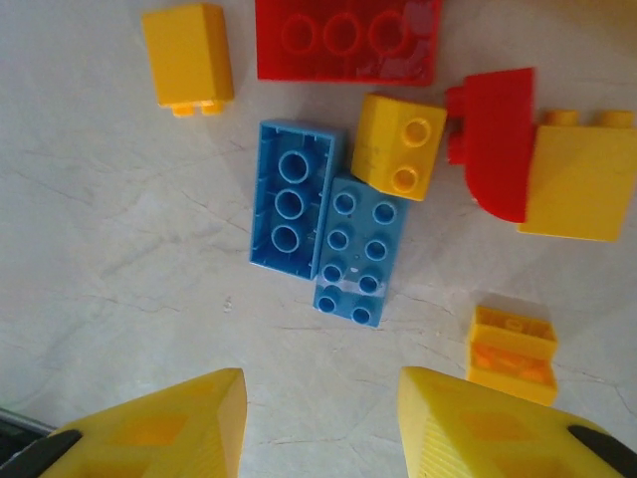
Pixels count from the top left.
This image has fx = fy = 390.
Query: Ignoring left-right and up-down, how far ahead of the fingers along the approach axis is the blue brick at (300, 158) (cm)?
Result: About 9.6 centimeters
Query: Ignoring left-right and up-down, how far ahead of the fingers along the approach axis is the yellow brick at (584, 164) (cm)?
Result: About 5.9 centimeters
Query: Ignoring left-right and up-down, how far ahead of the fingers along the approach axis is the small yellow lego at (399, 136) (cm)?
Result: About 6.8 centimeters
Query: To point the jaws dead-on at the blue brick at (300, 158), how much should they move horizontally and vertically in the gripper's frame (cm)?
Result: 0.8 centimeters to the left, then 3.0 centimeters up
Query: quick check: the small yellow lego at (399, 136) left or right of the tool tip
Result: Right
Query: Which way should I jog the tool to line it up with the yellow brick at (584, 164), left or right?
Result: Right
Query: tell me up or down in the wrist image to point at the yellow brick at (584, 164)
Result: Up
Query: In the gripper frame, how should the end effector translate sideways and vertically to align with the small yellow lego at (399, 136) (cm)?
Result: 2.7 centimeters to the right, then 4.5 centimeters up
